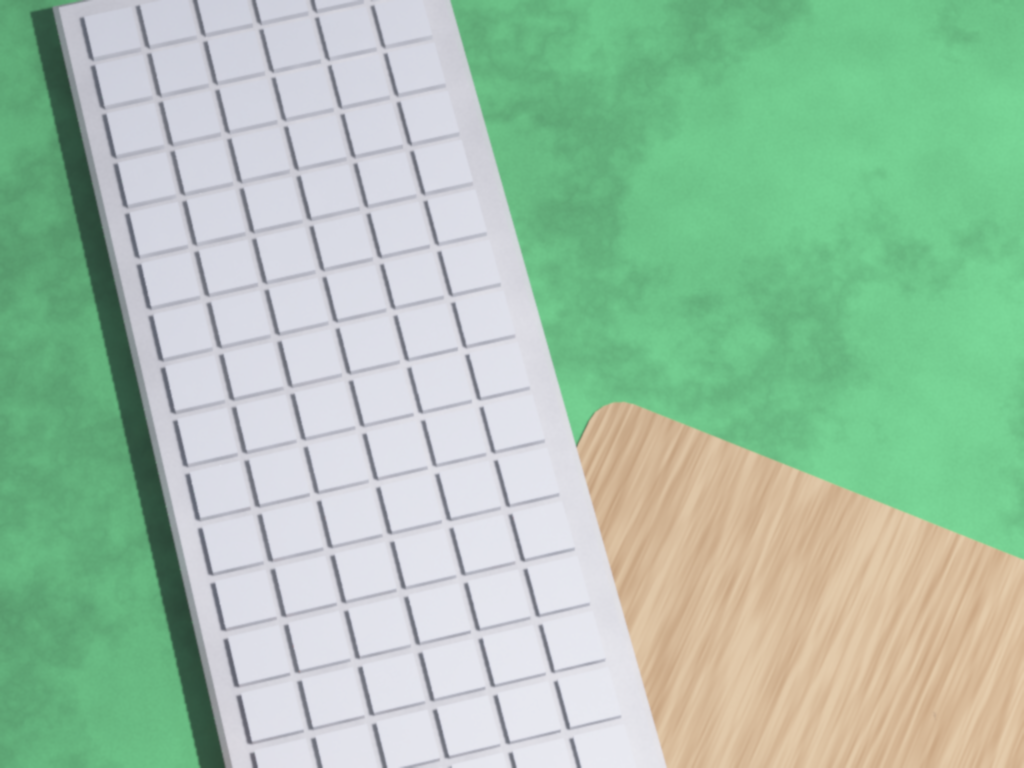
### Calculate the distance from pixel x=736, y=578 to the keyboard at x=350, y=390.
13.6cm

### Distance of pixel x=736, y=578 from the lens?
114.6cm

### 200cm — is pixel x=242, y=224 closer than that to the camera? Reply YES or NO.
YES

